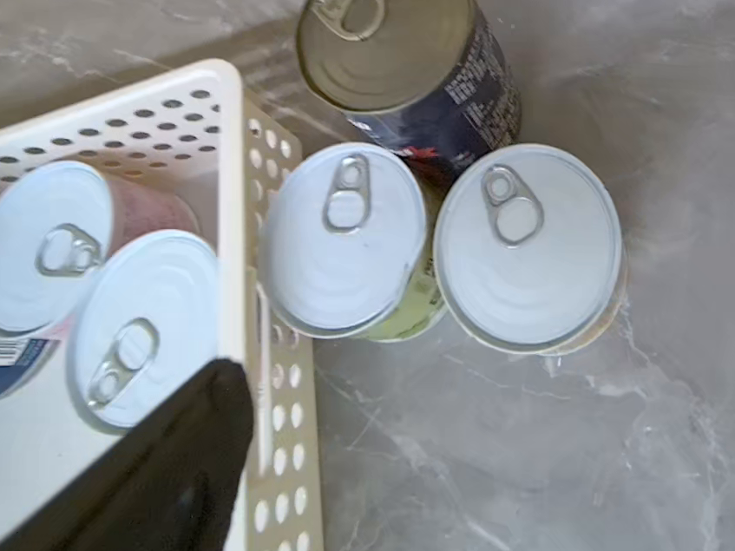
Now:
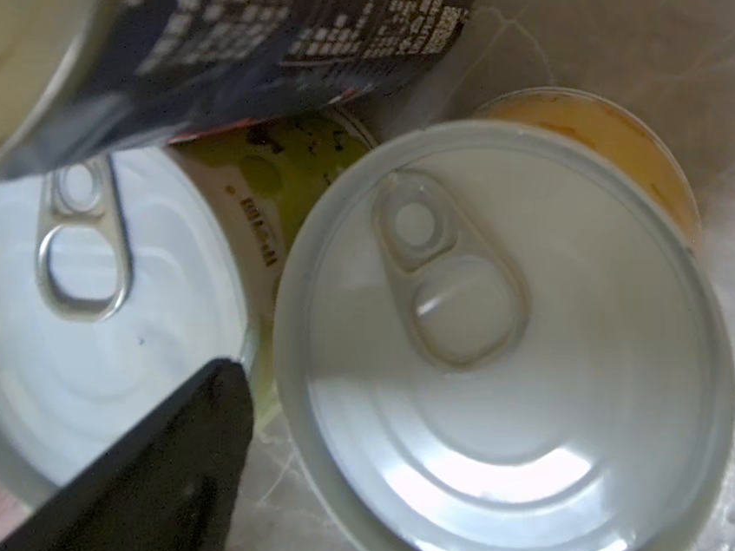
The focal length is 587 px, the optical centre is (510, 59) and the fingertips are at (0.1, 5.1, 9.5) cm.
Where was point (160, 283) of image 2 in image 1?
[382, 218]
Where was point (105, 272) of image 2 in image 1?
[355, 214]
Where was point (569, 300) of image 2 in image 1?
[559, 216]
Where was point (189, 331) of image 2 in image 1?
[391, 244]
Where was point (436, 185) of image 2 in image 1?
[510, 171]
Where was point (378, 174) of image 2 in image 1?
[487, 166]
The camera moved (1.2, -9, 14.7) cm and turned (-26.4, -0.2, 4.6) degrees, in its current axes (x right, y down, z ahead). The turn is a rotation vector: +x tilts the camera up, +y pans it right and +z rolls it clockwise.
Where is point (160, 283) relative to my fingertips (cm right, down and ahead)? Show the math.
Same point in image 1: (382, 218)
Lens distortion: small
Corrected for the turn = (382, 218) rotated by (26.4, 0.2, -4.6) degrees = (389, -48)
Parallax in y = -48 − 283 = -331 px
Pixels from centre = -48 − 59 = -107 px
Depth = (focal length × move down − pixels from centre × move ahead) ÷ parallax = (587 × (-9) − (-107) × 14.7) ÷ (-331) = (-5283 − (-1572.9)) ÷ (-331) = -3710.1 ÷ (-331) = 11.2 cm
Right of the camera ≈ -6.7 cm
Down from the camera ≈ 4.0 cm
From the fingertips = (right, down, depth) − fingertips = (-6.7, 4.0, 11.2) − (0.1, 5.1, 9.5) = (-6.8, -1.1, 1.7) cm
Between the fingers? no
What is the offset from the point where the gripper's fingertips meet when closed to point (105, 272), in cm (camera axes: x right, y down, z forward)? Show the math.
Same point in image 1: (355, 214)
Lens distortion: small
Corrected for the turn = (355, 214) rotated by (26.4, 0.2, -4.6) degrees = (362, -50)
Parallax in y = -50 − 272 = -322 px
Pixels from centre = -50 − 59 = -109 px
Depth = (focal length × move down − pixels from centre × move ahead) ÷ parallax = (587 × (-9) − (-109) × 14.7) ÷ (-322) = (-5283 − (-1602.3)) ÷ (-322) = -3680.7 ÷ (-322) = 11.4 cm
Right of the camera ≈ -7.9 cm
Down from the camera ≈ 3.9 cm
From the fingertips = (right, down, depth) − fingertips = (-7.9, 3.9, 11.4) − (0.1, 5.1, 9.5) = (-8.0, -1.2, 1.9) cm
Between the fingers? no
